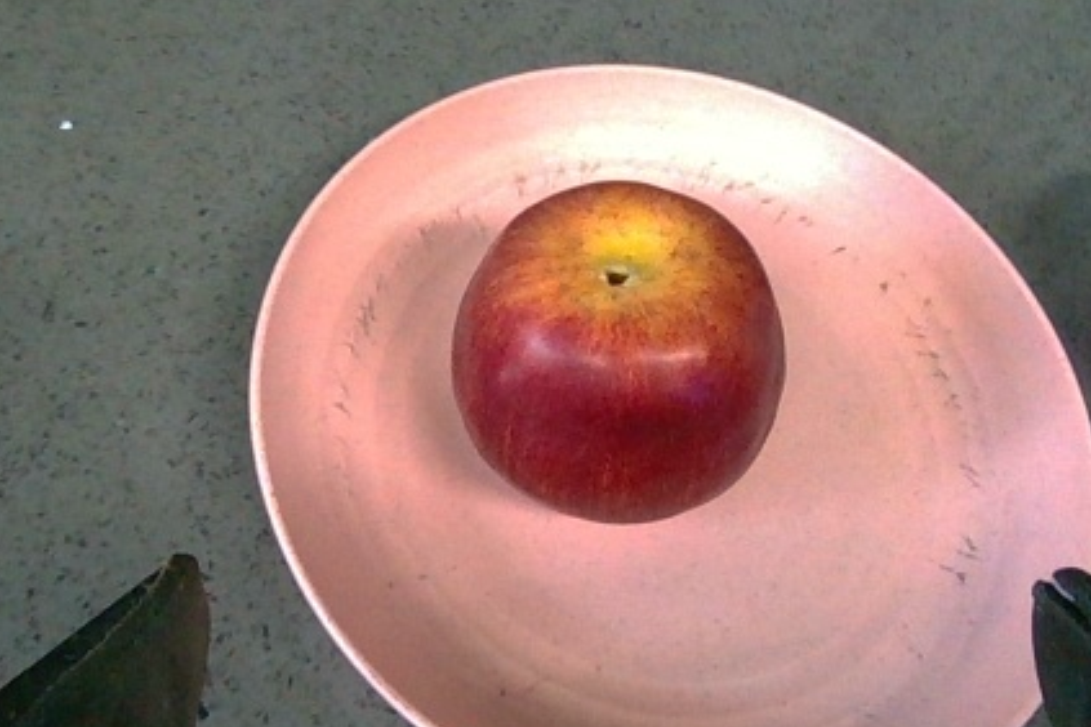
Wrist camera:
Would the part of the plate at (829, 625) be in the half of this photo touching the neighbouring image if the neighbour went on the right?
yes

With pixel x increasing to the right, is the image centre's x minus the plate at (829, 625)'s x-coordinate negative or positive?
negative

